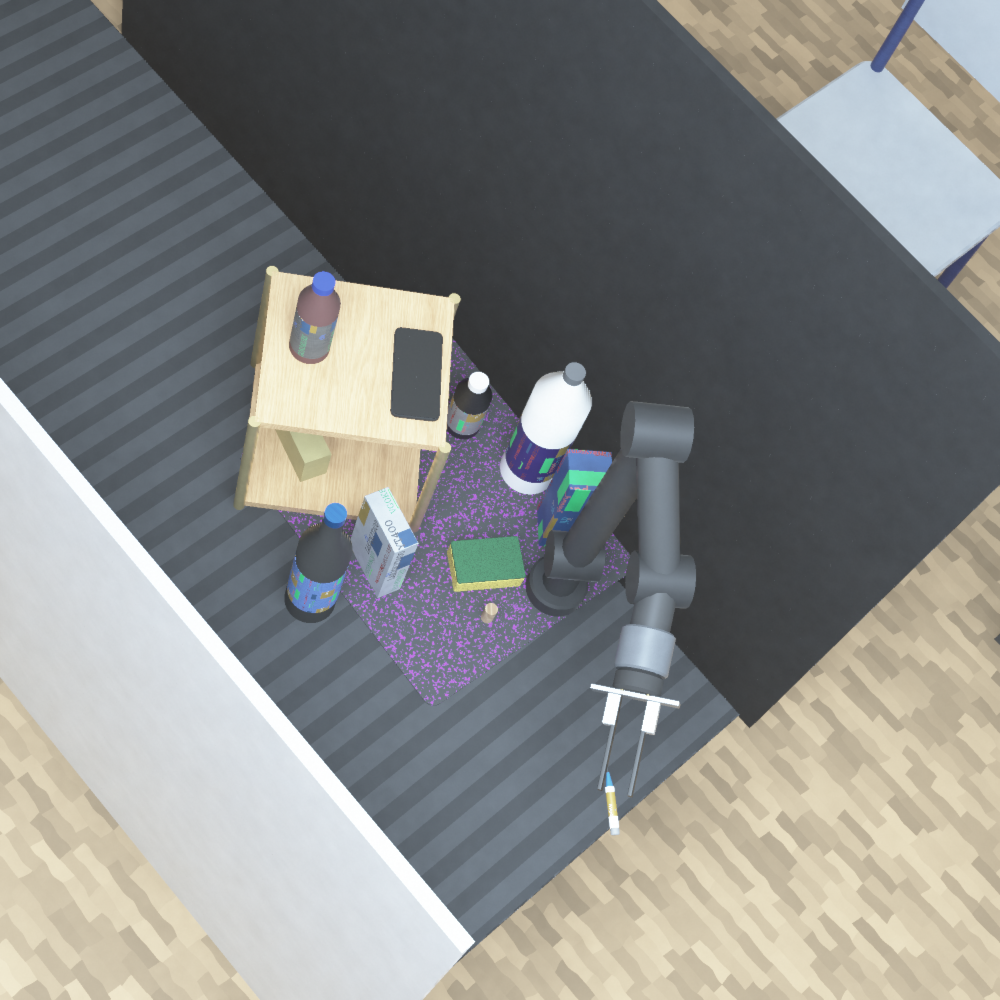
How far is the bottle at <546, 429> away from the phone at <416, 374>? Answer in feet.
Best guess: 0.7 feet.
How far is pixel <586, 434> from where the picture was taken? Answer in feet.
Its depth is about 11.0 feet.
At what distance from the camera does the bottle at <546, 429> appear? Answer in feet.
I'd say 8.7 feet.
What depth would a depth sensor at the camera report for pixel <281, 283>? Answer in feet.
It's about 8.5 feet away.
What's the distance from my viewpoint to the phone at <416, 374>? Answer in feet.
It's roughly 8.4 feet from the lens.
How far does the cylinder at <489, 613> lie from the point of view of this shot? Answer in feet.
It's roughly 8.8 feet from the lens.
Report the depth value at pixel <460, 414>. Answer in feet.
I'd say 9.1 feet.
how far away is pixel <543, 468> from the camera in this shot
Answer in feet.
Maybe 9.0 feet.
